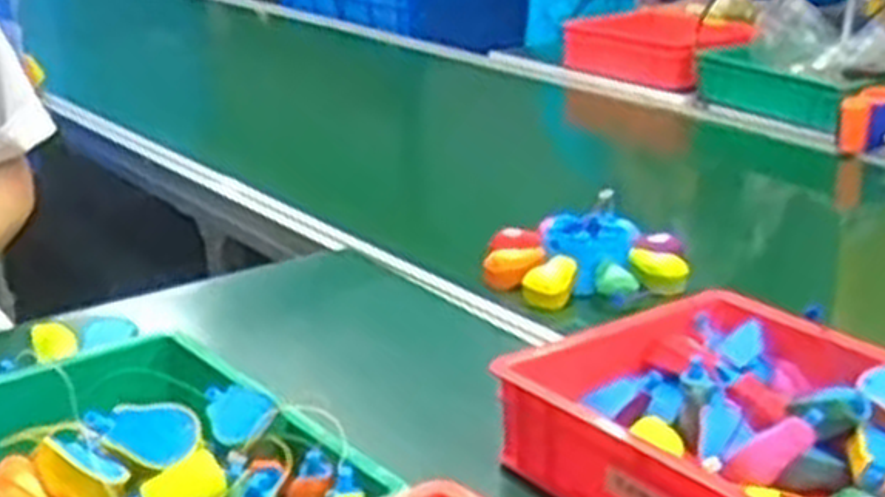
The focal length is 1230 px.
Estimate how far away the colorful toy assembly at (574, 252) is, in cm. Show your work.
Edges: (483, 280), (680, 240)
True size ≈ 22.8 cm
Size in pixels = √((680 − 483)² + (280 − 240)²) = 201 px
Depth = focal length × true size ÷ size in pixels = 1230 × 22.8 ÷ 201 = 139.5 cm
